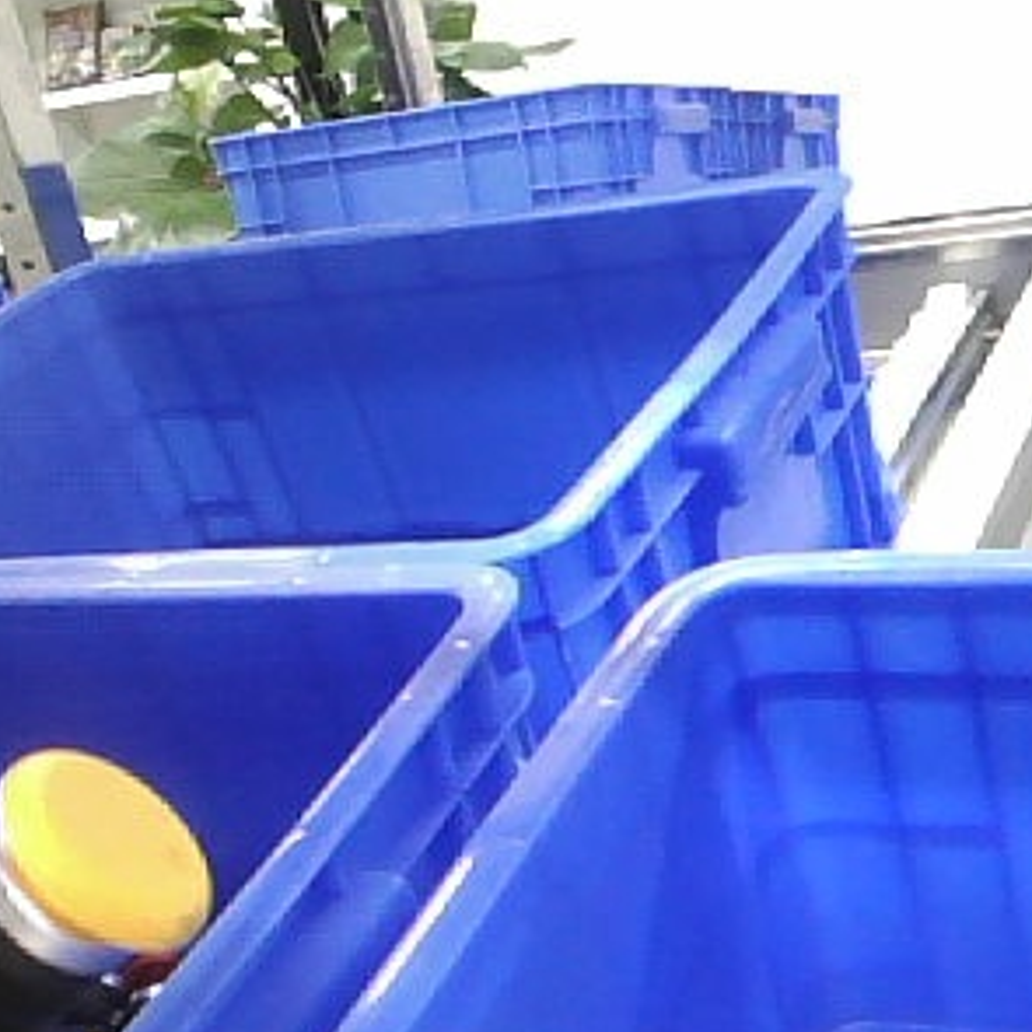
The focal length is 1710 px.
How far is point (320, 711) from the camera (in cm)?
50.6
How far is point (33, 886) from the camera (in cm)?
27.0
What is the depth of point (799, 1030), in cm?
49.2
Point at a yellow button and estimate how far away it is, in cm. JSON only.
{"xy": [99, 851], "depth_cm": 28.1}
